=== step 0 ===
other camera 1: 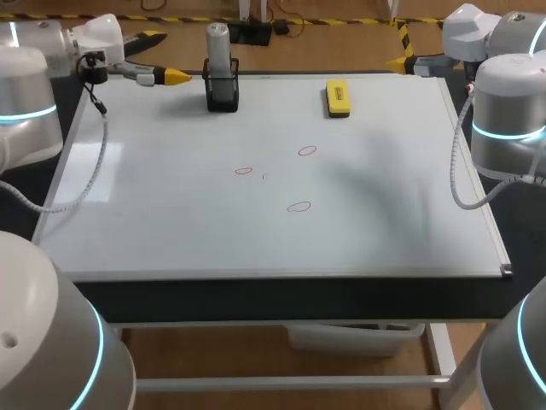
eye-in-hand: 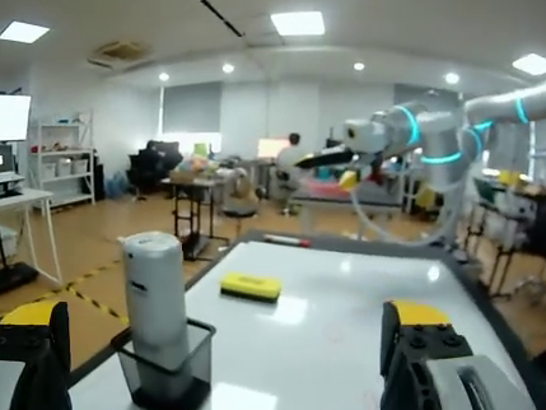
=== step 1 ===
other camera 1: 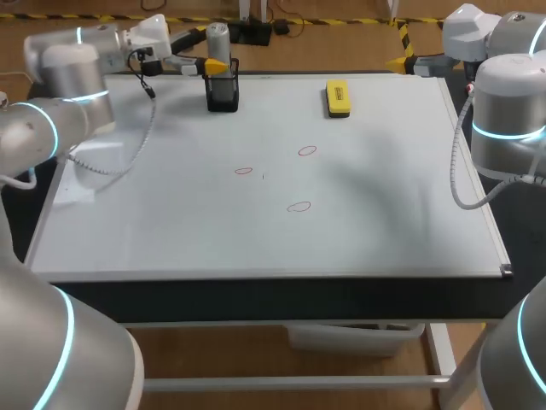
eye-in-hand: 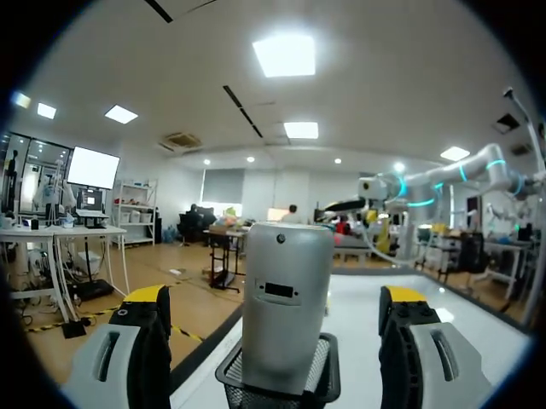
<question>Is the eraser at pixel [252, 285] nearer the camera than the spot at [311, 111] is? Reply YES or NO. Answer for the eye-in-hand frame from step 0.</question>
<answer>YES</answer>
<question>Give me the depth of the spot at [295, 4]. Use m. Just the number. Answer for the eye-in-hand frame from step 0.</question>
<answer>2.34</answer>
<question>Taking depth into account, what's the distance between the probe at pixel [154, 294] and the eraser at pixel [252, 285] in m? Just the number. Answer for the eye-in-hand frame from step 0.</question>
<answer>0.31</answer>
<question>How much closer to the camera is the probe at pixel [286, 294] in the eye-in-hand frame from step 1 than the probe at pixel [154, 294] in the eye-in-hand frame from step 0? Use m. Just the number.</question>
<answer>0.11</answer>
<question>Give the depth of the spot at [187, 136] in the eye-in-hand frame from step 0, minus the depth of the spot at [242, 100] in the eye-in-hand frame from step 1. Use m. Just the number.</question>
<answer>2.85</answer>
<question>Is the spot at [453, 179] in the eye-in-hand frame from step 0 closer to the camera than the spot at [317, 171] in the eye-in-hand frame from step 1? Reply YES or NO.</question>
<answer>YES</answer>
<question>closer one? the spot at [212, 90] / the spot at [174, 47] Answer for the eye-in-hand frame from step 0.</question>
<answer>spot at [174, 47]</answer>
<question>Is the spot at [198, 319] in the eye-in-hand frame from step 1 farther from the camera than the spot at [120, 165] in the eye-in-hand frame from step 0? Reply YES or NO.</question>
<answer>NO</answer>
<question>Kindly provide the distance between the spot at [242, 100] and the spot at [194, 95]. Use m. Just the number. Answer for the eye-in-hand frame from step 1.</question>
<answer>0.73</answer>
